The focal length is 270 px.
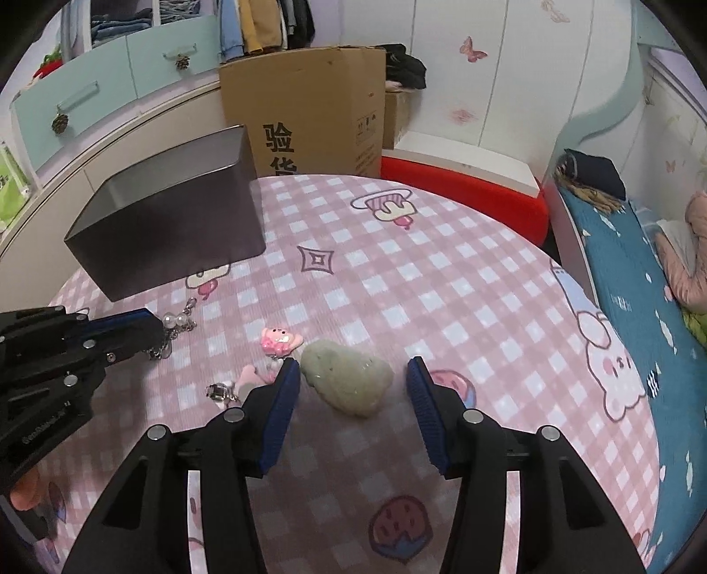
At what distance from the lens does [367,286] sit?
0.524 feet

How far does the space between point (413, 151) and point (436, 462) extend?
1.150 metres

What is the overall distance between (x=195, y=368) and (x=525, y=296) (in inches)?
8.03

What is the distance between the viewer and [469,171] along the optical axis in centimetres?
95.9

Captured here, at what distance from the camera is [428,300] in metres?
0.153

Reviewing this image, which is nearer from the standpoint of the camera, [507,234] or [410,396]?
[410,396]

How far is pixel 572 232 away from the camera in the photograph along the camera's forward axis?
735 millimetres

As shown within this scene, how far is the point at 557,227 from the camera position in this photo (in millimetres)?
863

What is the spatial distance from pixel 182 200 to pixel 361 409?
145 millimetres

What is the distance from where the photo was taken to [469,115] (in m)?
1.008

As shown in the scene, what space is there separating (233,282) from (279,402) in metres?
0.101

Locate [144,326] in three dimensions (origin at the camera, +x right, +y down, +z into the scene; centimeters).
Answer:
(-11.2, 1.6, 11.4)

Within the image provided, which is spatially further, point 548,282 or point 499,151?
point 499,151

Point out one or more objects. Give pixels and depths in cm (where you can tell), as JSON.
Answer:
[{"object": "bracelet", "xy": [175, 329]}, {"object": "pale green stone pendant", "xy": [349, 380], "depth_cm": 11.7}, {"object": "pink charm keychain", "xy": [278, 340], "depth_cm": 13.3}, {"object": "tin", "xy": [168, 230], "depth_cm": 13.6}]

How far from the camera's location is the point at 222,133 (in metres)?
0.171

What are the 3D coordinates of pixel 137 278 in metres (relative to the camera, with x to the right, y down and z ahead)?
(-0.155, -0.012, 0.149)

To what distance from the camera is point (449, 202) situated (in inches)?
8.44

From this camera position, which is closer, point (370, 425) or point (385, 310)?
point (370, 425)
